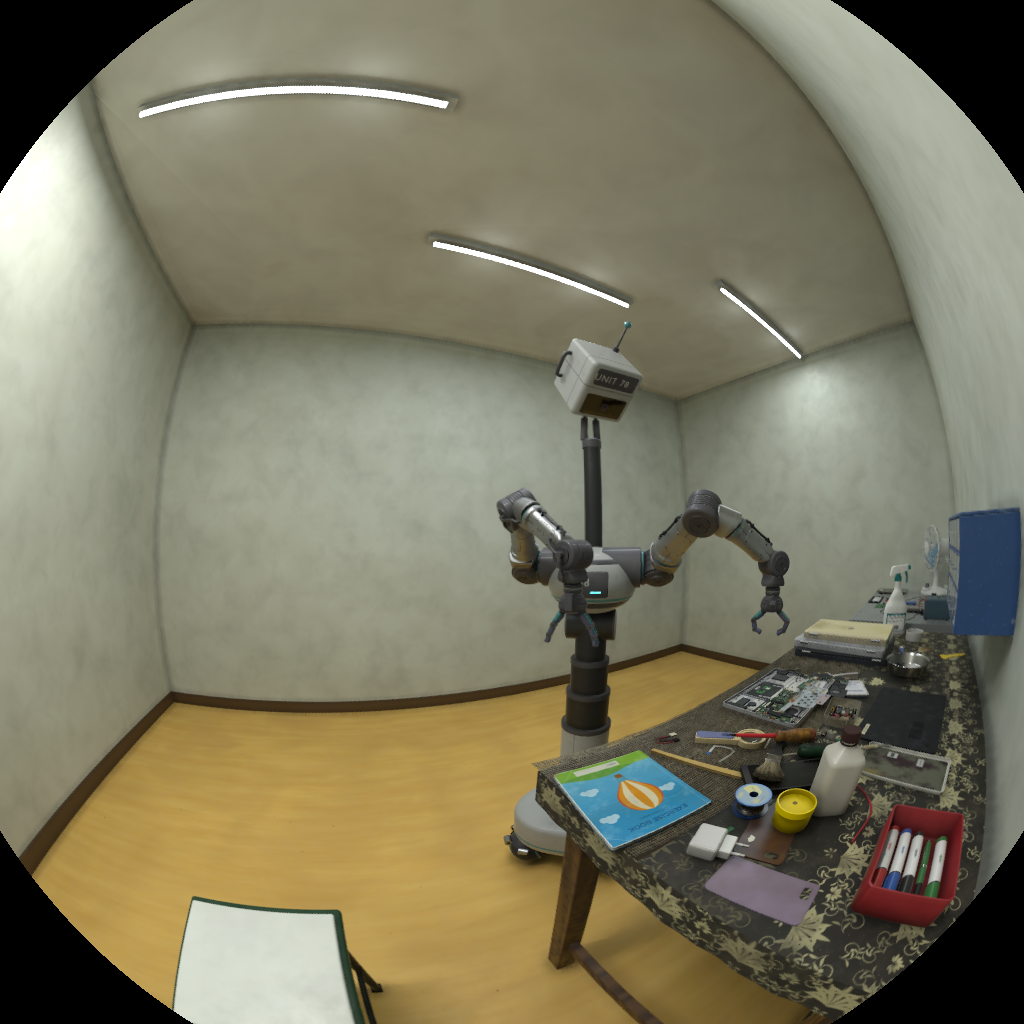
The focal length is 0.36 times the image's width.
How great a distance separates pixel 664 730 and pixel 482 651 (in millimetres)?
1934

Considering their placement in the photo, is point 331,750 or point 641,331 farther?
point 641,331

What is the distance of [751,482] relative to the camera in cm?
266.7

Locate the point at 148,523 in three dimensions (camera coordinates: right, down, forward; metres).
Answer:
(-2.216, 0.070, 1.424)

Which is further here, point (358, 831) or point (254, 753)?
point (254, 753)

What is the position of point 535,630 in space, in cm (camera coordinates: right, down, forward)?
(17.3, 87.4, 258.4)

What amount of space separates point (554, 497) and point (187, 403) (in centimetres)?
274.7

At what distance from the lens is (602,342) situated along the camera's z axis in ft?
7.987

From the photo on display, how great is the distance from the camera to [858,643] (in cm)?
71.0

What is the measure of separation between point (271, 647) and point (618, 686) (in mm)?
2493

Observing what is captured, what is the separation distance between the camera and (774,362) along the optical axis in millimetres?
2319

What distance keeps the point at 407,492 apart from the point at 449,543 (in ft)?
1.419

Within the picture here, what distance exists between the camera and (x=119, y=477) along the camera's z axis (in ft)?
3.588

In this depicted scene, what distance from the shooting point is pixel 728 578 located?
112.08 inches

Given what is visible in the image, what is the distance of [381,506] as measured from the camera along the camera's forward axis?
2191 mm

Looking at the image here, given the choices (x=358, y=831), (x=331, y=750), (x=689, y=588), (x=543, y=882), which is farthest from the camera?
(x=689, y=588)

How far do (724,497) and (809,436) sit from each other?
39.33 inches

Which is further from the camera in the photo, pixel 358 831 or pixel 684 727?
pixel 358 831

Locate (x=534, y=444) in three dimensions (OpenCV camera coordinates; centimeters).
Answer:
(16.8, -50.4, 268.3)

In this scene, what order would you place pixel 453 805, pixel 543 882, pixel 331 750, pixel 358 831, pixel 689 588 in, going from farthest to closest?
pixel 689 588 → pixel 331 750 → pixel 453 805 → pixel 358 831 → pixel 543 882

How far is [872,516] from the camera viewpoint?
165.2 cm

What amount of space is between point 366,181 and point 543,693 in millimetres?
3223

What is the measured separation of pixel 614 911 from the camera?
58.5 cm
